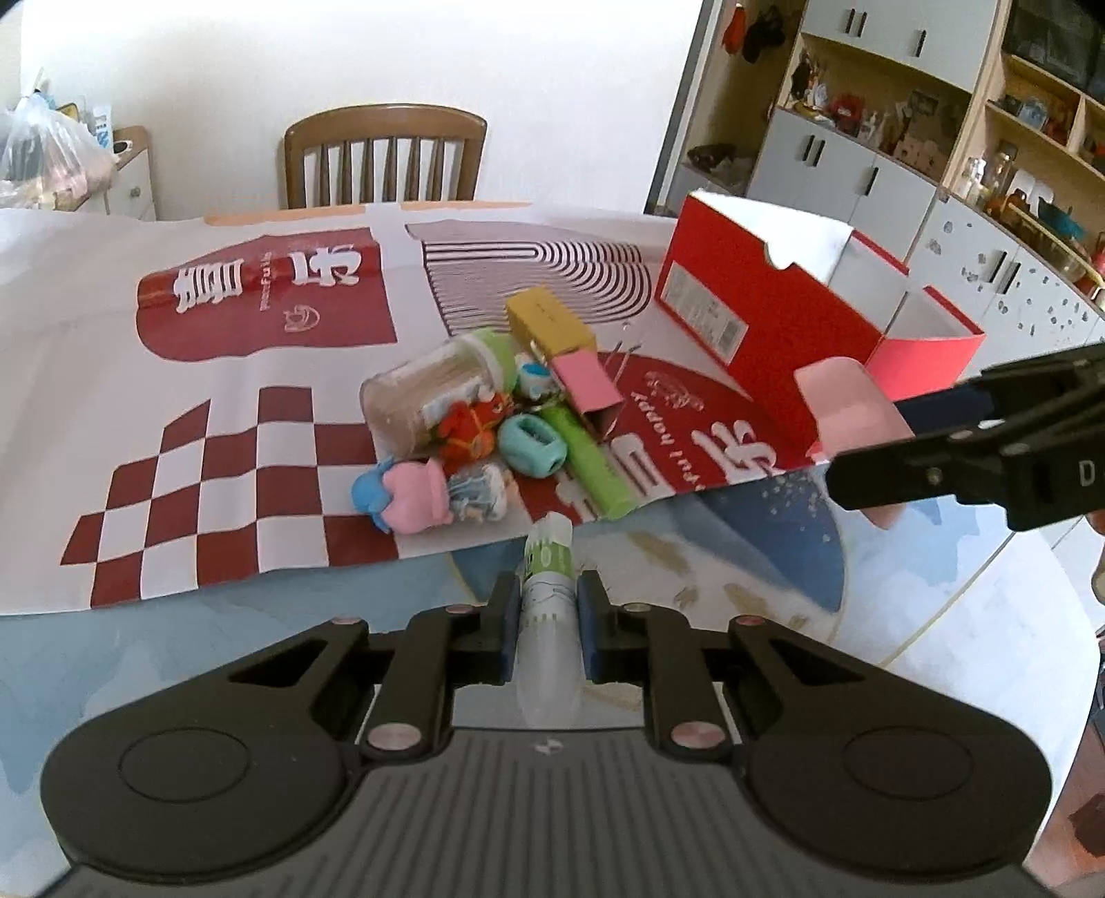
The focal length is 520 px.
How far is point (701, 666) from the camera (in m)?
0.08
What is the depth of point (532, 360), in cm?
32.1
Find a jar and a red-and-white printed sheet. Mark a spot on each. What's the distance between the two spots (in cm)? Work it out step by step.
Jar: at (405, 400), depth: about 24.7 cm
Red-and-white printed sheet: at (186, 438), depth: about 24.1 cm
Gap across the image: about 13.5 cm
Depth gap = 24.7 - 24.1 = 0.6 cm
Straight-line distance = sqrt(gap across the image^2 + depth gap^2) = sqrt(13.5^2 + 0.6^2) = 13.5 cm
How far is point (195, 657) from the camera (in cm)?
17.0
